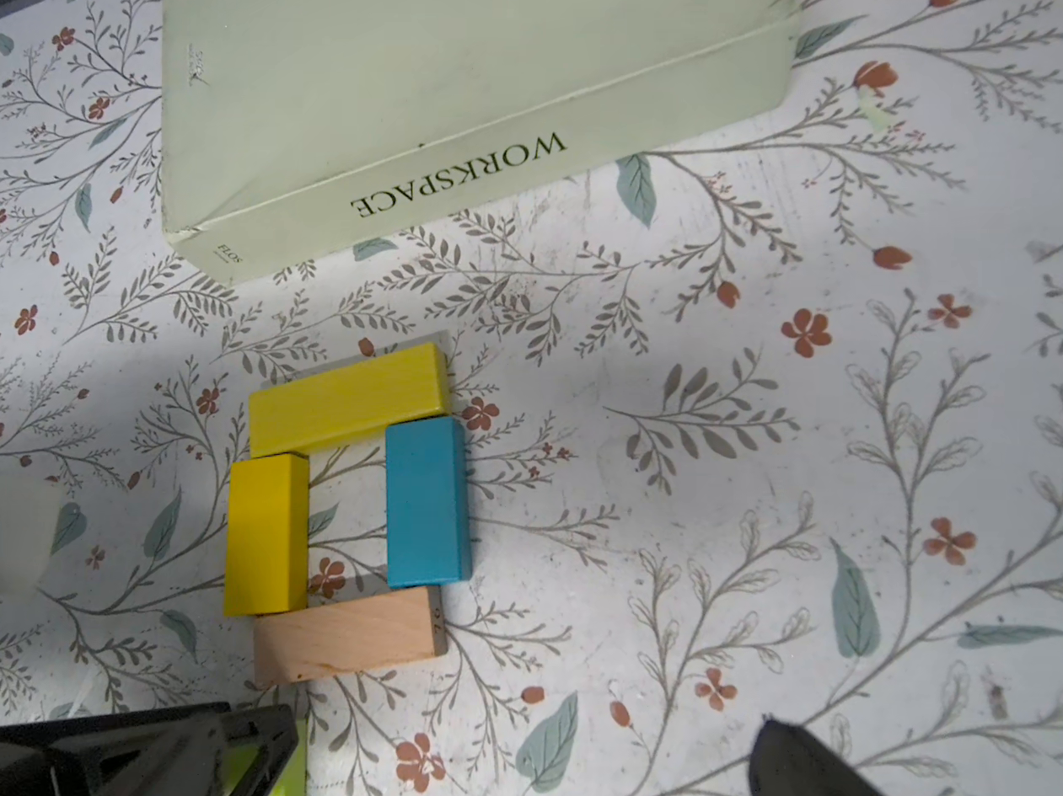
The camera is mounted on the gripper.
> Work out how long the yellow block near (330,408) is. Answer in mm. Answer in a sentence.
The length of the yellow block near (330,408) is about 91 mm.
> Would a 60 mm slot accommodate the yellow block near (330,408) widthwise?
yes
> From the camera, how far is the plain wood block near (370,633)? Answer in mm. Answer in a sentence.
Measured from the camera, the plain wood block near (370,633) is 213 mm away.
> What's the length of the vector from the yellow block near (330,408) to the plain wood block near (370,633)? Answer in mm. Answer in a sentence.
distance from the yellow block near (330,408) to the plain wood block near (370,633) is roughly 88 mm
